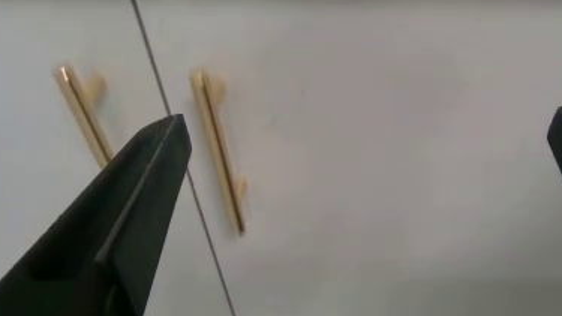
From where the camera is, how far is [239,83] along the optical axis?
0.26m

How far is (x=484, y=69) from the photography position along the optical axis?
0.760 feet

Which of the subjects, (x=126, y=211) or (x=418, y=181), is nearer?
(x=126, y=211)

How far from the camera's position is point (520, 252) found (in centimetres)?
34.0

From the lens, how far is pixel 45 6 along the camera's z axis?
24.2 cm

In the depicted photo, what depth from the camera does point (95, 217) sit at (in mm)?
92

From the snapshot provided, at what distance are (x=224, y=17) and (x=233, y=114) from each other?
0.204 ft

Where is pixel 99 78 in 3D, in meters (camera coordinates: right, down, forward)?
(-0.097, -0.043, 0.272)

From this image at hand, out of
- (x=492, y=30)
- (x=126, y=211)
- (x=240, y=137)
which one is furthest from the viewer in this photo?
(x=240, y=137)

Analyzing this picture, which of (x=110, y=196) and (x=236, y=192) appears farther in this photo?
(x=236, y=192)

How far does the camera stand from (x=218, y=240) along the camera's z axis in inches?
14.70

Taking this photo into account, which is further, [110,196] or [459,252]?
[459,252]

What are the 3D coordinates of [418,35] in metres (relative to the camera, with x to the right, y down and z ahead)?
(0.065, -0.058, 0.224)

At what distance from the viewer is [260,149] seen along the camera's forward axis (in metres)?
0.30

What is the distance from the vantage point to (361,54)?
236mm

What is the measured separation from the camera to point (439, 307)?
414 millimetres

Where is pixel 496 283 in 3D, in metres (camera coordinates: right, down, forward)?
(0.171, 0.100, 0.374)

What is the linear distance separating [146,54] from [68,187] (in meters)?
0.14

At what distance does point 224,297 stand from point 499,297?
0.24 m

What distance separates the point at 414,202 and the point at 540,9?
14.8 centimetres

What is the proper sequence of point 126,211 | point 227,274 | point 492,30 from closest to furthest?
point 126,211, point 492,30, point 227,274

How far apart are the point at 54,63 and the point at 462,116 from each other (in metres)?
0.22

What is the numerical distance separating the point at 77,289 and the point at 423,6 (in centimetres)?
18.7
